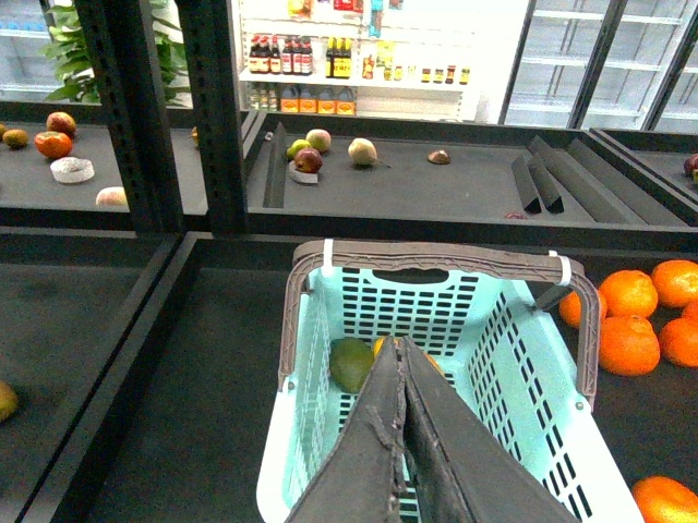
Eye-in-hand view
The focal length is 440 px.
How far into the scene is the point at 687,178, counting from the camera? Approximately 141.6 centimeters.
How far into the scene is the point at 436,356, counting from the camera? Approximately 66.6 centimeters.
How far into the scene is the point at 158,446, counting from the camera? Approximately 55.0 centimeters.
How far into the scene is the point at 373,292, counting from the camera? Approximately 61.8 centimeters.
